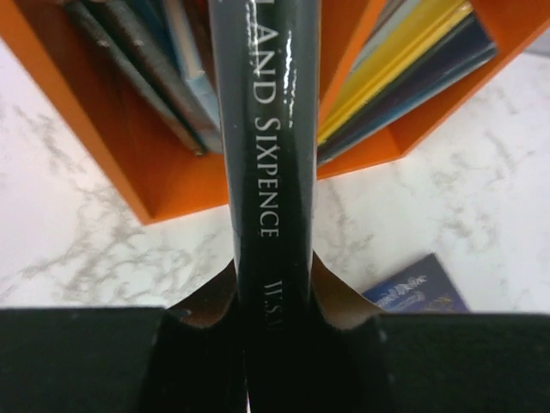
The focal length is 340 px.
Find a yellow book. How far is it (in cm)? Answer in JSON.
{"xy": [432, 17], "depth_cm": 27.8}
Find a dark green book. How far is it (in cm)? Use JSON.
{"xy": [266, 40], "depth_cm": 5.6}
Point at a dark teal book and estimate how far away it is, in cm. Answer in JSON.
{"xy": [467, 47], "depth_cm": 28.0}
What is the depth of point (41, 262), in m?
0.34
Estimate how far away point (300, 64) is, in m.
0.06
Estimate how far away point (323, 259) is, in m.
0.39
